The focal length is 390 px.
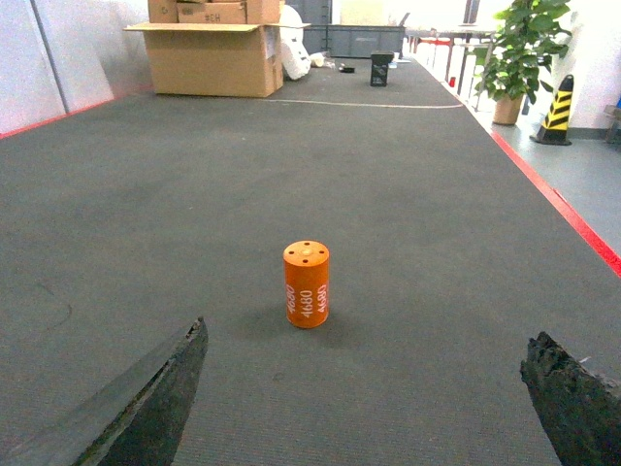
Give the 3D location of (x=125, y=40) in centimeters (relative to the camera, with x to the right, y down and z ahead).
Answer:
(-75.1, -78.1, 149.4)

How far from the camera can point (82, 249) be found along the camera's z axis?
517 millimetres

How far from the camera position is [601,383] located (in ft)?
0.246

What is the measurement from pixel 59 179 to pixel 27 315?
0.439 meters

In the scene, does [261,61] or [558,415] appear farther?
[261,61]

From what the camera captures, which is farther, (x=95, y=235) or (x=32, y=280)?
(x=95, y=235)

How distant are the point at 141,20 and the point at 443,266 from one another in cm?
169.8

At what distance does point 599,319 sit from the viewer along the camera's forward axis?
15.85 inches

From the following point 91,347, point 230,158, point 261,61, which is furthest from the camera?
point 261,61

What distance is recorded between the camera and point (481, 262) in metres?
0.498

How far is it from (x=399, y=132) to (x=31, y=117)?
1059 millimetres

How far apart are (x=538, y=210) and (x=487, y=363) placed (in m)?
0.395

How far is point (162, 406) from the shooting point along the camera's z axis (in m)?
0.078

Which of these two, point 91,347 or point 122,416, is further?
point 91,347

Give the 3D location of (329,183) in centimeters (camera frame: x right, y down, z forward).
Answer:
(2.3, -10.6, 73.3)

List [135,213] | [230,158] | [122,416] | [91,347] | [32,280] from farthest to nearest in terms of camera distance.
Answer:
[230,158] → [135,213] → [32,280] → [91,347] → [122,416]

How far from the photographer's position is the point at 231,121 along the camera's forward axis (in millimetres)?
1118

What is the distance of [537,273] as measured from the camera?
18.77 inches

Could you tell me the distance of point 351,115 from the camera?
1202 millimetres

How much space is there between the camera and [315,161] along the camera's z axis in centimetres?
84.3

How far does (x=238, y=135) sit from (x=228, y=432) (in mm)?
837

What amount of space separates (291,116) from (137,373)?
1.179 m

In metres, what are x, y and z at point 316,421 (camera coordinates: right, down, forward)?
(-0.001, 0.144, 0.302)
